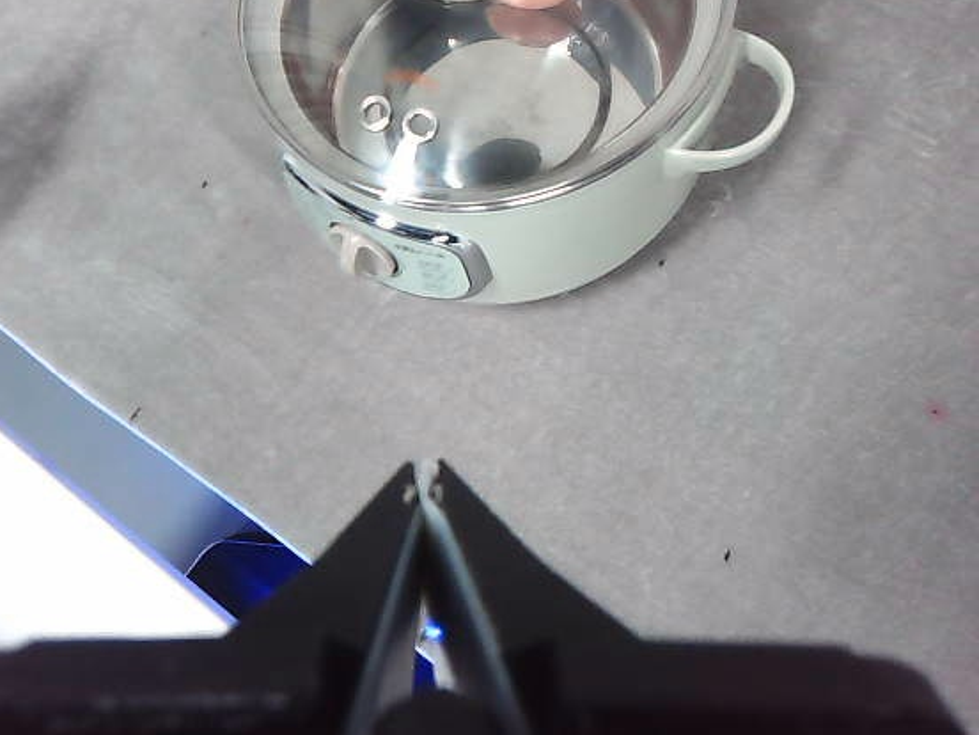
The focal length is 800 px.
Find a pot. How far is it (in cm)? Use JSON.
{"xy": [554, 240], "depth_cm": 37.9}
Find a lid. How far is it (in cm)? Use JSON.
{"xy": [483, 48], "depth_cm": 50.2}
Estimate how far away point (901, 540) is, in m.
0.401
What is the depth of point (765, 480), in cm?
42.0
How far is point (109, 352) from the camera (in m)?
0.507
